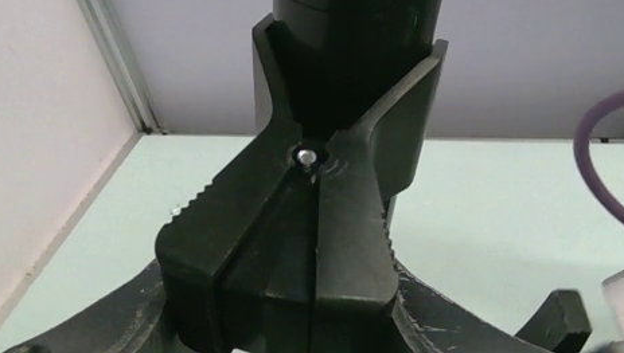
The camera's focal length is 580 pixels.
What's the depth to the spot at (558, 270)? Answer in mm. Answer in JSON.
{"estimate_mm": 554}
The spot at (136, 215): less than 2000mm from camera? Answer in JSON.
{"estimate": true}
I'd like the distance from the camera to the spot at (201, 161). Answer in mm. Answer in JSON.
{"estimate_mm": 787}
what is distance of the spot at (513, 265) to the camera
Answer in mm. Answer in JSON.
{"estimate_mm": 568}
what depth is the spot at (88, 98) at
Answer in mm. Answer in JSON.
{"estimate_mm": 795}
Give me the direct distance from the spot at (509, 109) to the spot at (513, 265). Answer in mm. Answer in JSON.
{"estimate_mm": 255}
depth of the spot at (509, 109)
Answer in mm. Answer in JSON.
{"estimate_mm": 748}
